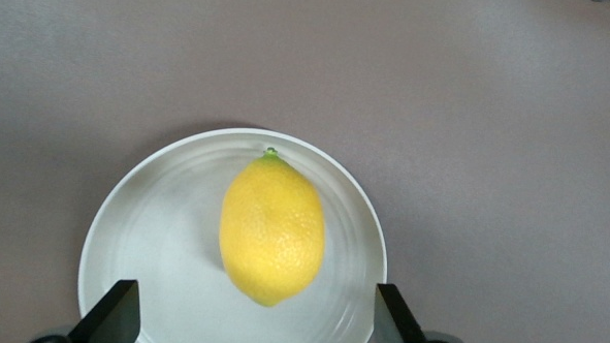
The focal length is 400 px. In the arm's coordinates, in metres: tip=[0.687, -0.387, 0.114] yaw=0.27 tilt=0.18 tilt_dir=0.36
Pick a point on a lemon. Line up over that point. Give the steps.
Lemon: pixel (270, 229)
Going straight down, the gripper lands at: (245, 259)
Gap right in the image: about 0.014 m
Gap up in the image: about 0.016 m
Image right, in the arm's axes = (cos(yaw), sin(yaw)) = (cos(0.27), sin(0.27)) = (0.964, 0.267)
Image up, in the arm's axes = (-sin(yaw), cos(yaw)) = (-0.267, 0.964)
Move = gap right * image right + gap up * image up = 0.014 * (0.964, 0.267) + 0.016 * (-0.267, 0.964) = (0.009, 0.019) m
Goal = tip + move = (0.687, -0.387) + (0.009, 0.019) = (0.696, -0.368) m
Length of the move = sqrt(0.009^2 + 0.019^2) = 0.021 m
Lined up before moving (within 0.02 m)? 0.021 >= 0.02, so no
